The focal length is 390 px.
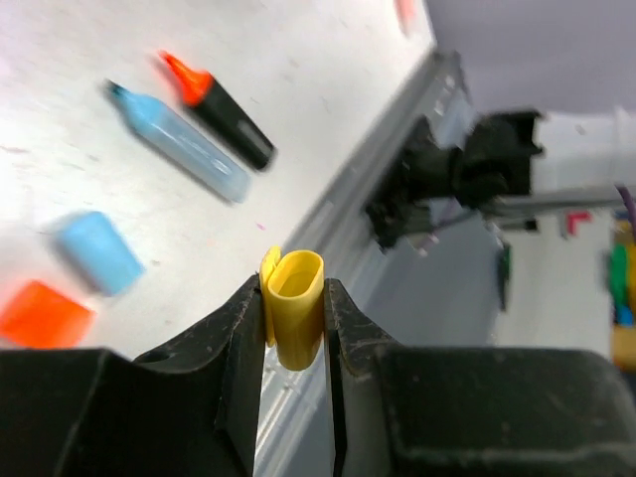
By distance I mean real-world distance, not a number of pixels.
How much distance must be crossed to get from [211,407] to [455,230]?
67.6 centimetres

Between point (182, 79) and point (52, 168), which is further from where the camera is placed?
point (182, 79)

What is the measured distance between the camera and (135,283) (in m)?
0.220

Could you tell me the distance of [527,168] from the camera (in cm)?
36.5

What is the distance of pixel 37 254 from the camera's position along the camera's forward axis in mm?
182

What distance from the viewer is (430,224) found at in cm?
52.1

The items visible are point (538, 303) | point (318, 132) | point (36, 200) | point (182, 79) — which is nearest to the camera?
point (36, 200)

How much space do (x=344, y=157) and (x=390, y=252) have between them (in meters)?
0.144

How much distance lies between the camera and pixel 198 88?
0.776 ft

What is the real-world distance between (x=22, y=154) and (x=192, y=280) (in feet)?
0.371

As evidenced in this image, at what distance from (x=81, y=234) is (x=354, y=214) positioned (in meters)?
0.279

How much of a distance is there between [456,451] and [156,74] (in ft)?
0.835

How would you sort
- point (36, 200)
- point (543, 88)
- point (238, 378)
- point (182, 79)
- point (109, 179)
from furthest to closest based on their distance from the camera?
1. point (543, 88)
2. point (182, 79)
3. point (109, 179)
4. point (36, 200)
5. point (238, 378)

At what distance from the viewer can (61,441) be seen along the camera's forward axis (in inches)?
1.30

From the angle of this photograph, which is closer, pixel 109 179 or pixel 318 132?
pixel 109 179

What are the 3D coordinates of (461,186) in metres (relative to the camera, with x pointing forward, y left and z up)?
(0.402, -0.156, 0.058)

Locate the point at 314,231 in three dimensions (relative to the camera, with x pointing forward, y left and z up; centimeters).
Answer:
(36.0, -0.4, 1.0)

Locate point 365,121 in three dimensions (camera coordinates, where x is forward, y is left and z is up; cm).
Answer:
(42.8, -6.0, 13.2)

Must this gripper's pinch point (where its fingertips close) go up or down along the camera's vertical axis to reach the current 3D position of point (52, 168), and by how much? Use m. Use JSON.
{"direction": "up", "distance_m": 0.052}

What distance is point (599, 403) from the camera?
0.102 feet

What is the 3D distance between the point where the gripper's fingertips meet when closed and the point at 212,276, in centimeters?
12.9

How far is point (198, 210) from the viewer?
254 mm

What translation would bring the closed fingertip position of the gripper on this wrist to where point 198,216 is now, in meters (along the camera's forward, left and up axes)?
(0.105, 0.068, 0.034)

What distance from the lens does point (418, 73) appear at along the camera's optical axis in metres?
0.551

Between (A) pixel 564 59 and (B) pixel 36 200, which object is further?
(A) pixel 564 59

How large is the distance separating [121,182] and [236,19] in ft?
0.505

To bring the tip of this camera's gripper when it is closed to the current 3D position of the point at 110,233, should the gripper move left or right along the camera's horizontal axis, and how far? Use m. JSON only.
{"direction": "left", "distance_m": 0.094}
